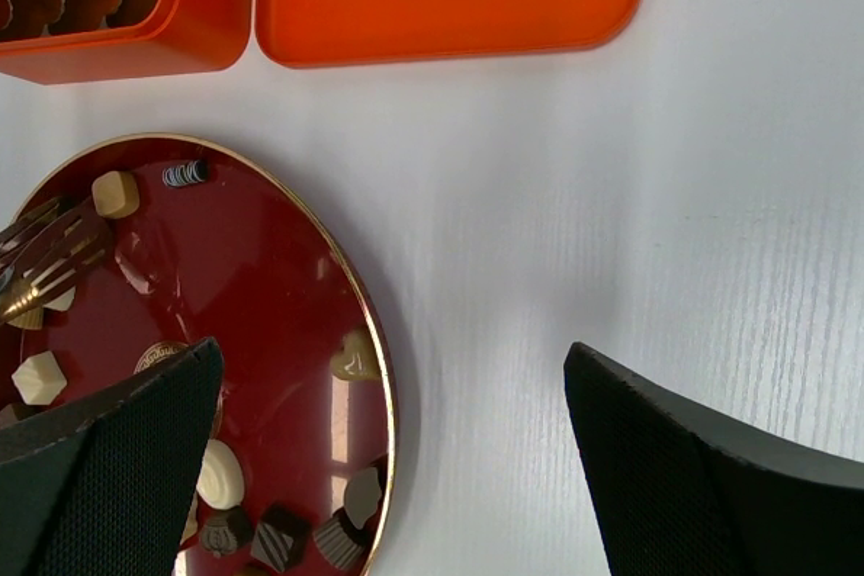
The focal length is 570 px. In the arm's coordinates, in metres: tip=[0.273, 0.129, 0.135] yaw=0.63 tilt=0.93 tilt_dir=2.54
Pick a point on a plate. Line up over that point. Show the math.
Plate: pixel (256, 288)
Going straight down, the gripper lands at: (502, 323)
Offset right in the image ~ -0.135 m
Offset up in the image ~ 0.014 m
Image right, in the arm's axes = (cos(yaw), sin(yaw)) = (cos(0.63), sin(0.63)) = (0.808, 0.589)
Image up, in the arm's axes = (-sin(yaw), cos(yaw)) = (-0.589, 0.808)
Move = offset right * image right + offset up * image up = -0.135 * (0.808, 0.589) + 0.014 * (-0.589, 0.808) = (-0.117, -0.068) m
Target = tip + move = (0.273, 0.129) + (-0.117, -0.068) = (0.156, 0.061) m
Length of the move = sqrt((-0.117)**2 + (-0.068)**2) = 0.135 m
Lined up to begin with (within 0.02 m)? 0.135 >= 0.02, so no
